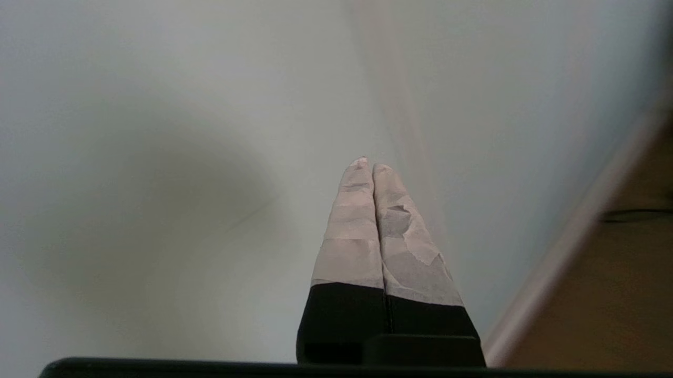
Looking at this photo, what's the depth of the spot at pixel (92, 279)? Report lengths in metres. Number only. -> 0.245
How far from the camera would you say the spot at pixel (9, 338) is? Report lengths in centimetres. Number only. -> 22.6
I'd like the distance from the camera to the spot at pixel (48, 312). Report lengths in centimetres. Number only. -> 23.5
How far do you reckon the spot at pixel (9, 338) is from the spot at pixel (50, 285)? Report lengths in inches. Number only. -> 1.6
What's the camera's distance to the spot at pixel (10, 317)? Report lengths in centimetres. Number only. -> 22.4
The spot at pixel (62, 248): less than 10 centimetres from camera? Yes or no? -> No
